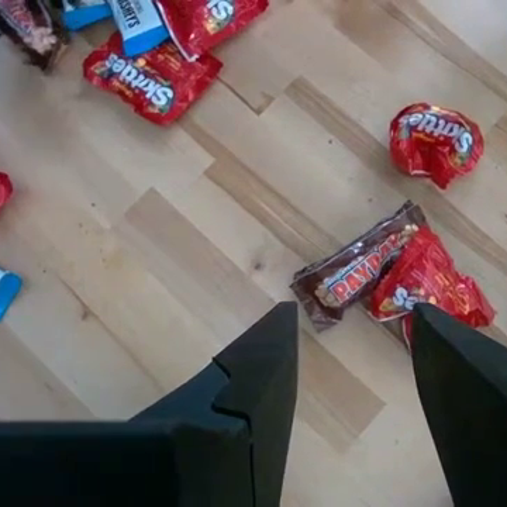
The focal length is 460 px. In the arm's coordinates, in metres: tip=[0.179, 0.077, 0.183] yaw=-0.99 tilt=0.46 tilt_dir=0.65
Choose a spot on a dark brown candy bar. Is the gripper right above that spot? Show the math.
Dark brown candy bar: pixel (335, 280)
Going straight down, the gripper lands at: (347, 307)
Offset right in the image: about -0.008 m
Offset up in the image: about 0.017 m
Image right, in the arm's axes = (cos(yaw), sin(yaw)) = (cos(-0.99), sin(-0.99)) = (0.549, -0.836)
Image up, in the arm's axes = (-sin(yaw), cos(yaw)) = (0.836, 0.549)
Move = offset right * image right + offset up * image up = -0.008 * (0.549, -0.836) + 0.017 * (0.836, 0.549) = (0.010, 0.016) m
New position = tip + move = (0.179, 0.077) + (0.010, 0.016) = (0.189, 0.093) m
Distance to move = sqrt(0.010^2 + 0.016^2) = 0.019 m
Lined up (within 0.02 m)? 0.019 < 0.02, so yes
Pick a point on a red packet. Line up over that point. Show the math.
Red packet: pixel (158, 82)
Going straight down, the gripper lands at: (347, 307)
Offset right in the image: about -0.133 m
Offset up in the image: about 0.155 m
Image right, in the arm's axes = (cos(yaw), sin(yaw)) = (cos(-0.99), sin(-0.99)) = (0.549, -0.836)
Image up, in the arm's axes = (-sin(yaw), cos(yaw)) = (0.836, 0.549)
Move = offset right * image right + offset up * image up = -0.133 * (0.549, -0.836) + 0.155 * (0.836, 0.549) = (0.057, 0.196) m
New position = tip + move = (0.179, 0.077) + (0.057, 0.196) = (0.236, 0.273) m
Distance to move = sqrt(0.057^2 + 0.196^2) = 0.204 m
Lined up before moving (within 0.02 m)? 0.204 >= 0.02, so no
